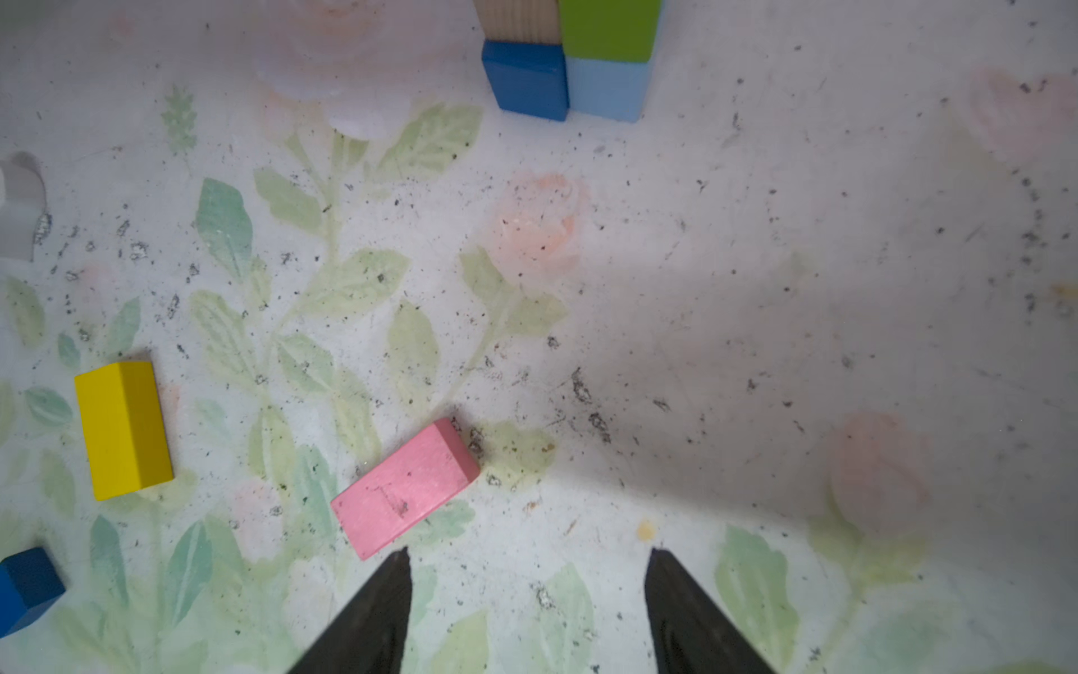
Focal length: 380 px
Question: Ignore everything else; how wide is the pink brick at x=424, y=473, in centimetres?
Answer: Approximately 2.8 centimetres.

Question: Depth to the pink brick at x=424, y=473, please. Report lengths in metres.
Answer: Approximately 0.157 metres.

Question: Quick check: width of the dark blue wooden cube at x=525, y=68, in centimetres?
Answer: Approximately 3.1 centimetres.

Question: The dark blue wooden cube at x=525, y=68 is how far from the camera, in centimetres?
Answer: Approximately 13.7 centimetres.

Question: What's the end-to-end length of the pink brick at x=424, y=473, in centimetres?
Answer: Approximately 6.3 centimetres.

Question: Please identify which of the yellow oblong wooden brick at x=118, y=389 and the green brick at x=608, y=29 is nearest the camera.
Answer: The green brick.

